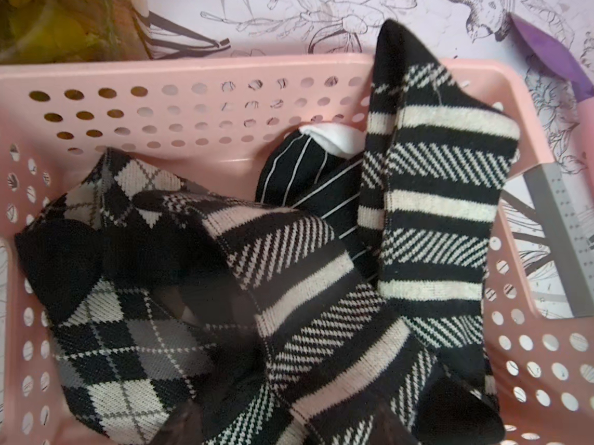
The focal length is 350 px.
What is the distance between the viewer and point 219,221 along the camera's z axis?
5.97 inches

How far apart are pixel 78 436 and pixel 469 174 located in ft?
0.838

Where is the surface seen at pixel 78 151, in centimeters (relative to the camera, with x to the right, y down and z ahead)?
(-12.9, -3.9, 20.3)

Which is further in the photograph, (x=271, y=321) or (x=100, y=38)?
(x=100, y=38)

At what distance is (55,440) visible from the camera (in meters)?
0.174

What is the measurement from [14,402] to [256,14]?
289 millimetres

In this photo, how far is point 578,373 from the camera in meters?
0.190

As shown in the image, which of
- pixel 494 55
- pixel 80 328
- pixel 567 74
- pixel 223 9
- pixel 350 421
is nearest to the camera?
pixel 350 421

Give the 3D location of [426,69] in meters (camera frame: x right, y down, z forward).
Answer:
(0.064, -0.071, 0.176)

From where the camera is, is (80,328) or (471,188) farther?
(471,188)

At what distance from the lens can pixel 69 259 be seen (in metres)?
0.170

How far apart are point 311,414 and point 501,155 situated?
0.552 ft

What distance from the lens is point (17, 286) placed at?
15.6 centimetres

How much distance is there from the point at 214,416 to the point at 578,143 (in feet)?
1.232

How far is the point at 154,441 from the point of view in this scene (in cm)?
7.7

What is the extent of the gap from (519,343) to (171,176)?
0.775 ft

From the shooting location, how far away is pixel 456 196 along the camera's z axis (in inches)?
8.16

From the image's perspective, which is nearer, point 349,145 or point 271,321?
point 271,321

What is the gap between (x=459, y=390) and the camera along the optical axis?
0.579 ft

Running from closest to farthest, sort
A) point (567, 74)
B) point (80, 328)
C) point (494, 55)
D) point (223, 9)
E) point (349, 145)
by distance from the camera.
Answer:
point (80, 328)
point (349, 145)
point (223, 9)
point (567, 74)
point (494, 55)

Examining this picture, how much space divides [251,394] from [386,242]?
10.1 cm

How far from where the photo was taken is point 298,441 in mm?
157

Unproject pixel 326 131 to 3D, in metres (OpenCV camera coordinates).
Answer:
(0.018, -0.054, 0.223)
